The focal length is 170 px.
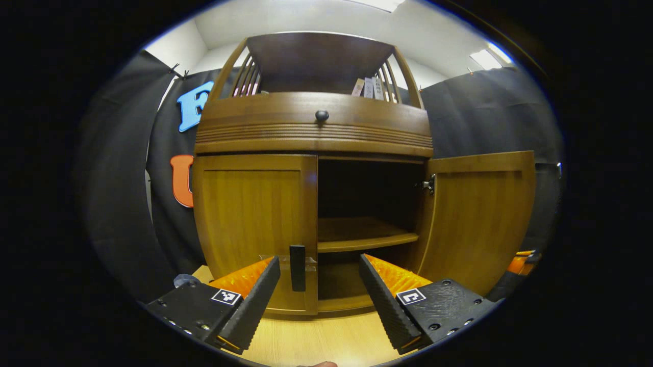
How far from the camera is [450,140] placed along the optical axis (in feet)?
2.347

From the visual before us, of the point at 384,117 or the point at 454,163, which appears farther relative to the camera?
the point at 384,117

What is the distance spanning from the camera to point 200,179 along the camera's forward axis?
25.9 cm

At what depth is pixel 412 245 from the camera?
13.77 inches

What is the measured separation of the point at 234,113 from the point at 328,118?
0.625 feet

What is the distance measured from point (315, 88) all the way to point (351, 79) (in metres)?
0.179

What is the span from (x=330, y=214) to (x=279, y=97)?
0.493 m

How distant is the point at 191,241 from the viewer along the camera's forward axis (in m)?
0.596

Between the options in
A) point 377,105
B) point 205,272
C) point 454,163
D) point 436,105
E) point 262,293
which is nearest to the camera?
point 262,293

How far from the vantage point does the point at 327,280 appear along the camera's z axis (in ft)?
1.704

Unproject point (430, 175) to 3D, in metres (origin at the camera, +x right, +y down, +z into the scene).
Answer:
(0.229, -0.024, 0.298)

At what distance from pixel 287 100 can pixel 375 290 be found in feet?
1.146

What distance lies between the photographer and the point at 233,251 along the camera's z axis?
0.285 m

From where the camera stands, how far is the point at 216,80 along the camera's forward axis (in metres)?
0.272

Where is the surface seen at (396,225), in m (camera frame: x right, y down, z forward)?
(0.209, 0.133, 0.431)

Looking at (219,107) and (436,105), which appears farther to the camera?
(436,105)

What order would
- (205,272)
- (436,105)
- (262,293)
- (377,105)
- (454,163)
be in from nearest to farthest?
(262,293)
(454,163)
(377,105)
(205,272)
(436,105)

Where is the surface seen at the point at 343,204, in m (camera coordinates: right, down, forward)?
(0.075, 0.086, 0.631)

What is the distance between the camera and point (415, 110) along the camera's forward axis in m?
0.307

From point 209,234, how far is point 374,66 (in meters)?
0.866

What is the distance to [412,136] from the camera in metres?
0.305

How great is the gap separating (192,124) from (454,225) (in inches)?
41.76

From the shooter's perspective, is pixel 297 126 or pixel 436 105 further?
pixel 436 105
